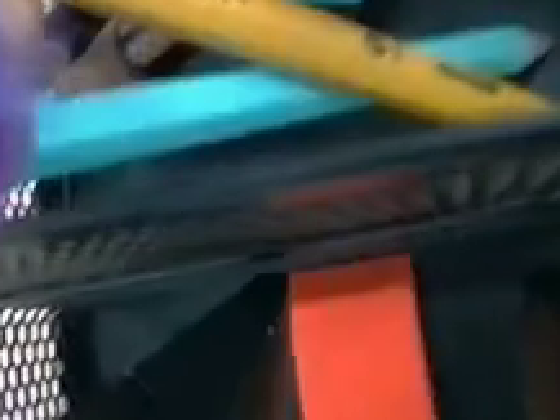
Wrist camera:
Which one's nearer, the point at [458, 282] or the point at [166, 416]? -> The point at [166, 416].
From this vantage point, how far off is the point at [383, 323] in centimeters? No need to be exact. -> Roughly 12 centimeters.
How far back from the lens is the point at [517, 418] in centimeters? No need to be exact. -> Roughly 13 centimeters.
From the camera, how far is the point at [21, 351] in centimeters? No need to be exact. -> Roughly 14 centimeters.
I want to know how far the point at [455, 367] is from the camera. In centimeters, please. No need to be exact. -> Roughly 13 centimeters.
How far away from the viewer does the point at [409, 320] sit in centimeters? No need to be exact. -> Roughly 12 centimeters.
